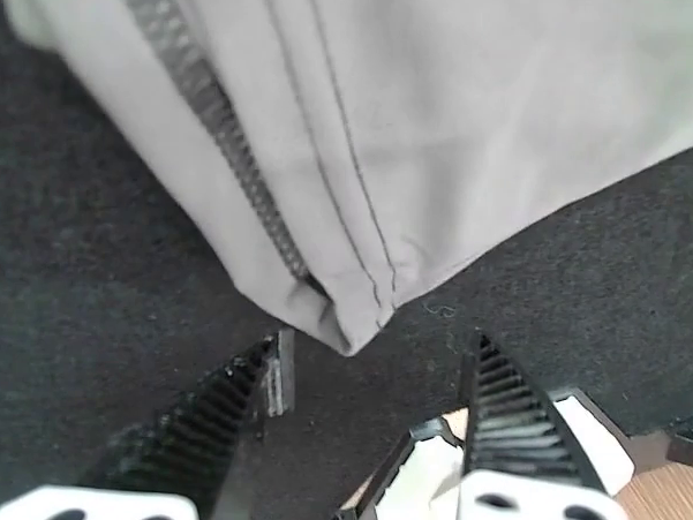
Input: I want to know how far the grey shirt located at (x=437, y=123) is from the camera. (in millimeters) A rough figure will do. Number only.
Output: 122
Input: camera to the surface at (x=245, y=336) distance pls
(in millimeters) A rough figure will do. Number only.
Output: 158
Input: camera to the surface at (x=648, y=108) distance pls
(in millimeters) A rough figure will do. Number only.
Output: 135
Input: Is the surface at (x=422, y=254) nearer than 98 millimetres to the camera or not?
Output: Nope
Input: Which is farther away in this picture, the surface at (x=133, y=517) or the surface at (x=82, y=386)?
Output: surface at (x=82, y=386)
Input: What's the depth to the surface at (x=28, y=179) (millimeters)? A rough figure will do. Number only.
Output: 121
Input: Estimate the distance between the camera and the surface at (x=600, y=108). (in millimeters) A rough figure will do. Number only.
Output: 134
